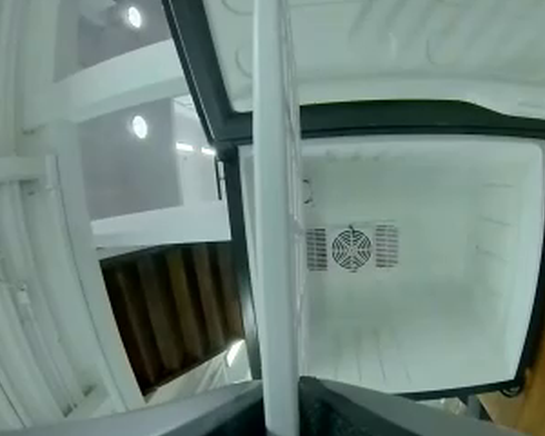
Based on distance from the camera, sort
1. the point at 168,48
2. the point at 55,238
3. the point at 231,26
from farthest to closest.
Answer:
1. the point at 55,238
2. the point at 168,48
3. the point at 231,26

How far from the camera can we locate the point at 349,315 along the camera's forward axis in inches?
21.56

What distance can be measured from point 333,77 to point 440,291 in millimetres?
501

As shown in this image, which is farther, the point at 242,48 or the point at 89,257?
the point at 89,257

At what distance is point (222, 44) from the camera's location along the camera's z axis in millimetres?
233

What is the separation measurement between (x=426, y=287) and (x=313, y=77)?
0.490 metres

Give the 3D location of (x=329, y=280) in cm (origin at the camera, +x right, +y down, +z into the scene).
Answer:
(12.0, 13.1, 55.6)

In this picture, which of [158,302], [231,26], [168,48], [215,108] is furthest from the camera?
[158,302]

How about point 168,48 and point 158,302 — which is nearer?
point 168,48

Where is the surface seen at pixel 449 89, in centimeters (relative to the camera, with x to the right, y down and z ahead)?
(17.2, -13.0, 23.0)

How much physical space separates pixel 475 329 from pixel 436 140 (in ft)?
1.318

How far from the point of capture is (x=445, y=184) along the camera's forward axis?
1.592ft

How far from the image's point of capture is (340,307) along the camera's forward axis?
0.555 m

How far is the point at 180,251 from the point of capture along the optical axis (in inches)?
98.25

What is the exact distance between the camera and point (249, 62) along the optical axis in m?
0.243

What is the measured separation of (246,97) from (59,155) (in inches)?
72.36

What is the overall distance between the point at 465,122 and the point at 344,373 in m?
0.413

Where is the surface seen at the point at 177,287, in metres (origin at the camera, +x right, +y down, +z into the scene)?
(-0.916, 0.656, 2.498)

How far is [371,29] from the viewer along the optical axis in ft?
0.681

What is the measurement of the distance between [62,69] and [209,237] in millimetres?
1515

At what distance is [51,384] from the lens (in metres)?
1.403

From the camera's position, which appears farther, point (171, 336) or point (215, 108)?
point (171, 336)

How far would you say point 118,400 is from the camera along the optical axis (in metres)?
1.685
